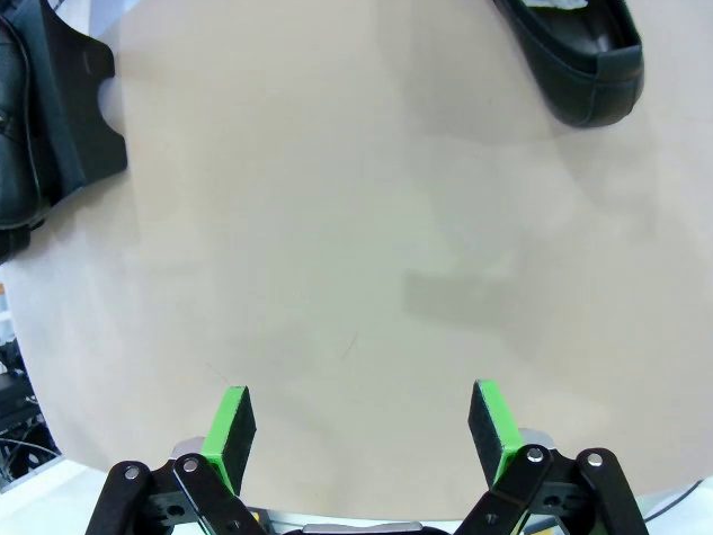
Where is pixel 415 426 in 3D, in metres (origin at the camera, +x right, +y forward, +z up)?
(0.048, 0.314, -0.129)

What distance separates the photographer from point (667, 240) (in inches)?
8.88

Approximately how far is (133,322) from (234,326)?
6.01 inches

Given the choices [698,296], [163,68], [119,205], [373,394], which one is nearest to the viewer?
[698,296]

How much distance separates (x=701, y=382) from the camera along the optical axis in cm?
22.5

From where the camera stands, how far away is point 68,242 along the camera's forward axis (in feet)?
1.46

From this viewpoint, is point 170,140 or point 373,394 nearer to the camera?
point 373,394

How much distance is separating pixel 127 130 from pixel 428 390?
39.5cm

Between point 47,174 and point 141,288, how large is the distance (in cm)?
16.3

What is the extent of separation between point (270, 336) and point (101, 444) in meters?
0.41

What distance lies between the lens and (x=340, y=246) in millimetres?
312

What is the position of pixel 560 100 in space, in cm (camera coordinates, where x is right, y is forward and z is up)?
(11.3, 19.4, 9.3)

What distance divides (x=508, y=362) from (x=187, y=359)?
309 millimetres

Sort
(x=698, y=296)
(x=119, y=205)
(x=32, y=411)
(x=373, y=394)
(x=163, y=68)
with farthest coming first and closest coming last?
(x=32, y=411) → (x=119, y=205) → (x=163, y=68) → (x=373, y=394) → (x=698, y=296)

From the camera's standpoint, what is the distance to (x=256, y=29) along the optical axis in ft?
1.01

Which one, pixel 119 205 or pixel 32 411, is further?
pixel 32 411

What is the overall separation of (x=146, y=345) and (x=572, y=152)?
1.470ft

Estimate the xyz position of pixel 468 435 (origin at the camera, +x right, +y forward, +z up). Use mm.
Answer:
(89, 299, -134)

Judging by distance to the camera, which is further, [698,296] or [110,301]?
[110,301]

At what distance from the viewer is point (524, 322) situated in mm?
272

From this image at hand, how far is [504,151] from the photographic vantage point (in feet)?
0.85

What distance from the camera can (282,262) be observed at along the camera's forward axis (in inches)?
13.07

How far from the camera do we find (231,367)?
1.215ft
